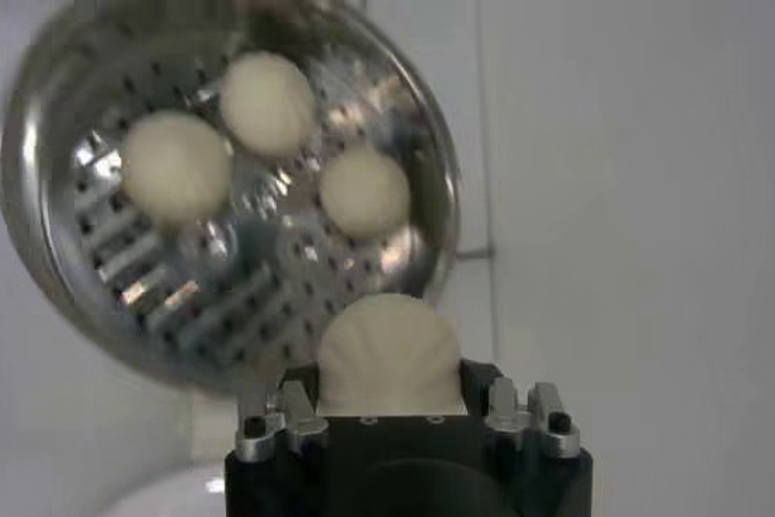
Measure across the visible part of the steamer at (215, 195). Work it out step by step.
Physical span ≈ 28.7 cm
Edge pixels: (0, 195), (456, 195)
Apparent span = 456 - 0 = 456 px
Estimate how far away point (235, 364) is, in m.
0.342
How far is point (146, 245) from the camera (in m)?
0.335
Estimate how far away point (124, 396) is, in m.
0.435
